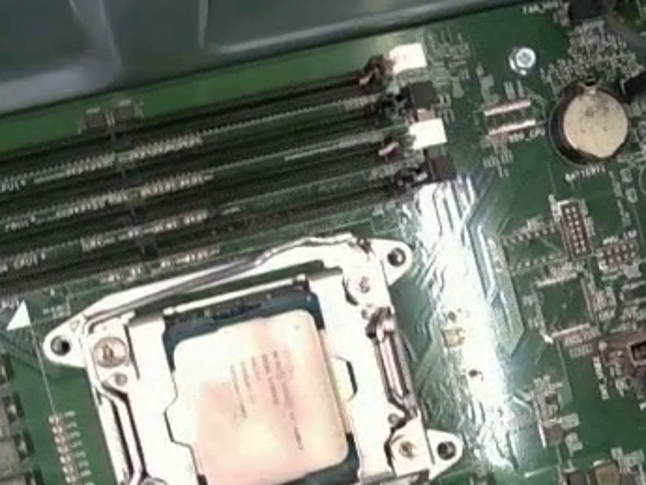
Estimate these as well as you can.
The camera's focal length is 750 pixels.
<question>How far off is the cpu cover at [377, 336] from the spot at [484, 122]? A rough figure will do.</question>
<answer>About 7cm apart.</answer>
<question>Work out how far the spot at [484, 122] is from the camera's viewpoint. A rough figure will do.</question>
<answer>About 22cm from the camera.</answer>
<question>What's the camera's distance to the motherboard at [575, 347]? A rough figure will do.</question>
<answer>Its depth is about 22cm.</answer>
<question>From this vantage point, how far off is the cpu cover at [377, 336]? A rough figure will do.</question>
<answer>That's 20cm.</answer>
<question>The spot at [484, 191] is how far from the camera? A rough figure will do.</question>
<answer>22cm.</answer>
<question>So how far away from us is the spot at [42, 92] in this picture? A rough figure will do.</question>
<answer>Depth: 19cm.</answer>
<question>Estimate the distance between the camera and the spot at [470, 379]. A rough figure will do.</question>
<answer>About 21cm from the camera.</answer>
